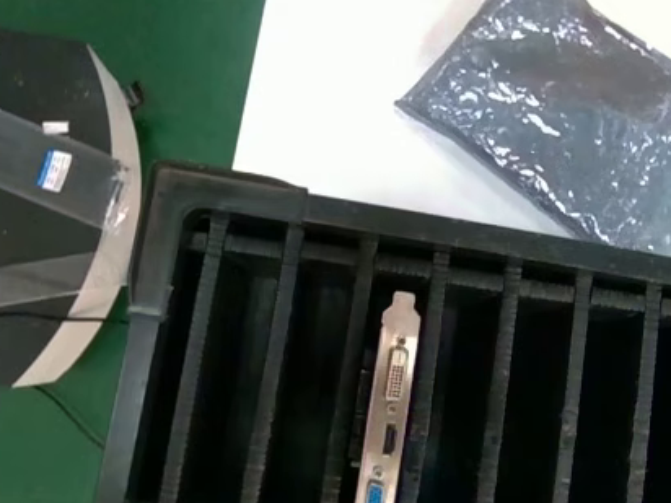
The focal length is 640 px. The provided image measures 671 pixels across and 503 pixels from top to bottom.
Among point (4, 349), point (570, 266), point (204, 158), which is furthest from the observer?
point (204, 158)

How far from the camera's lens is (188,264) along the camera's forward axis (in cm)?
37.5

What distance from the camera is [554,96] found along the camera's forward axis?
45.9 cm

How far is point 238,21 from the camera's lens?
3.957ft

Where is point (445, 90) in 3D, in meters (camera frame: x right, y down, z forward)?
(0.080, -0.117, 0.459)

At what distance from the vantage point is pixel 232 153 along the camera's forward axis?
117.3 centimetres

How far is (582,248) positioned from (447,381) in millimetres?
153

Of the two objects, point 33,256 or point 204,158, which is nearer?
point 33,256

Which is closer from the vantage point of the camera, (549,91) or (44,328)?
(549,91)

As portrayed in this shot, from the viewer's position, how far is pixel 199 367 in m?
0.347

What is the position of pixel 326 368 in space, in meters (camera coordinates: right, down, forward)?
(-0.006, 0.081, 0.443)

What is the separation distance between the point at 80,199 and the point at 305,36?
547 mm

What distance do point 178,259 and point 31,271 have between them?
0.639 metres

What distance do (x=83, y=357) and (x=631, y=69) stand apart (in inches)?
38.05

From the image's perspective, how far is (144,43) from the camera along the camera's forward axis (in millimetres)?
1194

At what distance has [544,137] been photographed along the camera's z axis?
17.98 inches

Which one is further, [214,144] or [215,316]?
[214,144]

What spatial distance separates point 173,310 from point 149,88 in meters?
0.920

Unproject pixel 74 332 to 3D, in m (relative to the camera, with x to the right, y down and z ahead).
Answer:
(-0.380, 0.119, 0.948)

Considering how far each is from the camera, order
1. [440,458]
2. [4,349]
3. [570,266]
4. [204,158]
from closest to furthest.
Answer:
[570,266], [440,458], [4,349], [204,158]

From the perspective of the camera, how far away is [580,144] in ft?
1.504

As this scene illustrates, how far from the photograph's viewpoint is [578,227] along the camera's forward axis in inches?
18.05

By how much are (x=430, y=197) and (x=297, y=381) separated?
16.4 cm
